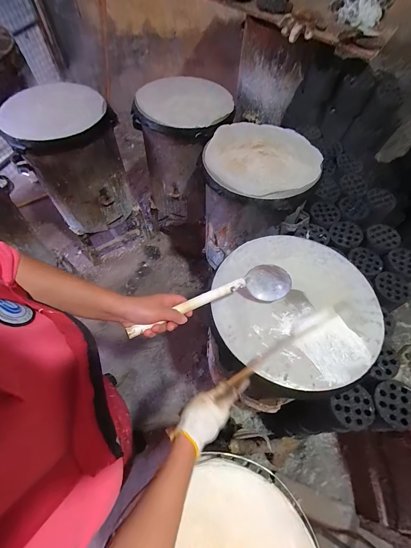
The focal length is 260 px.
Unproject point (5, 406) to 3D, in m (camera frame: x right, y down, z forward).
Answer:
(-0.161, 0.106, 0.209)

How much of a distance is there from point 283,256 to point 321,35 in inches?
36.93

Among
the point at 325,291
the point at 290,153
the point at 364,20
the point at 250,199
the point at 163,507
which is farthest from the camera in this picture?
the point at 364,20

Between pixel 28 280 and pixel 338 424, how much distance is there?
27.19 inches

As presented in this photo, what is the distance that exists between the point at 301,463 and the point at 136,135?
2.248 m

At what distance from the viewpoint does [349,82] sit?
1012 mm

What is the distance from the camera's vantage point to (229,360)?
0.559 metres

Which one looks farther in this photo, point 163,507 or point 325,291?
point 325,291

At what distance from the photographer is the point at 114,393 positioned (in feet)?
2.596

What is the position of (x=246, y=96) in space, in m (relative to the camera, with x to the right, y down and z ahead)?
(0.191, -0.839, 1.231)

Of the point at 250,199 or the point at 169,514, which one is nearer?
the point at 169,514

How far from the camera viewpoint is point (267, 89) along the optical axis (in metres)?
1.188

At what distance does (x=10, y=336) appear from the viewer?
24.6cm

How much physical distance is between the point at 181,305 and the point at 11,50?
217.3 centimetres

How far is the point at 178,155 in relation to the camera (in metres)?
1.064

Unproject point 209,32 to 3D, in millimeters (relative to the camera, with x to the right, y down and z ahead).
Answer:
(25, -1639, 1767)

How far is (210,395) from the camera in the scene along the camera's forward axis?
0.454m

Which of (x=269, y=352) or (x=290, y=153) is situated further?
(x=290, y=153)

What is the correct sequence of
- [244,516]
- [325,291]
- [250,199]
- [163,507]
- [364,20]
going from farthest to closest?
[364,20] → [250,199] → [325,291] → [244,516] → [163,507]

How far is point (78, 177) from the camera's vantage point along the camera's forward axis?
109.4cm

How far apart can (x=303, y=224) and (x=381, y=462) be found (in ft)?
3.415

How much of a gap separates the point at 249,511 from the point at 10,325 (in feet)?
1.754

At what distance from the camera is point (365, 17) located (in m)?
1.049
